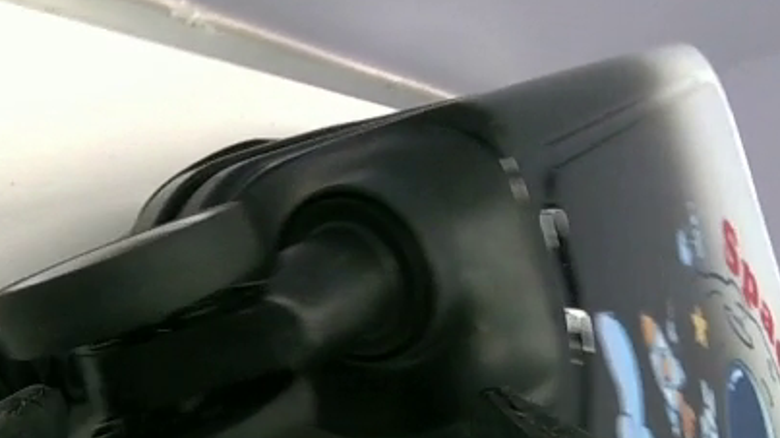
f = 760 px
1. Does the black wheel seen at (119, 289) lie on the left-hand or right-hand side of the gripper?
left
